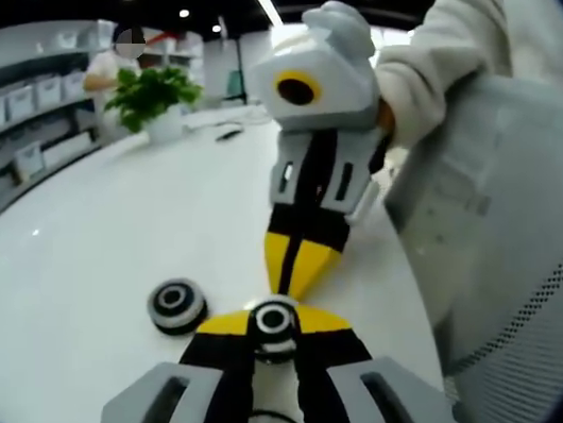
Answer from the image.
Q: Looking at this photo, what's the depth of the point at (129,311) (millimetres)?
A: Roughly 137 mm
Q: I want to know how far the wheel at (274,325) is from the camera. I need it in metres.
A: Roughly 0.119 m
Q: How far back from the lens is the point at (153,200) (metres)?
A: Roughly 0.306 m
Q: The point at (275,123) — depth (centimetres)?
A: Roughly 79.2 cm
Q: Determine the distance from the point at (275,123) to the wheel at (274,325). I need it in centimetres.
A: Roughly 77.8 cm
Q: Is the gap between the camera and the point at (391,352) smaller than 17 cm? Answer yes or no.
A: Yes
